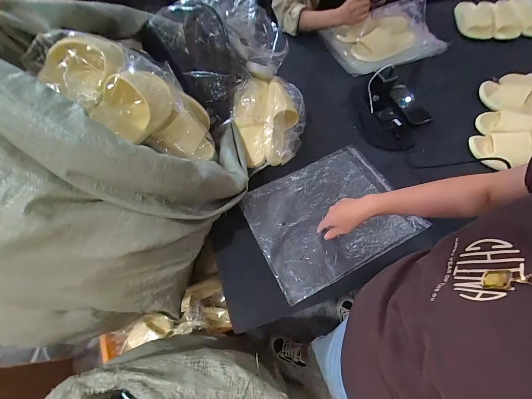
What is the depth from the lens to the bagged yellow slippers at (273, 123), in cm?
68.5
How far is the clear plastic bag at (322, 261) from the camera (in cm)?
65.7
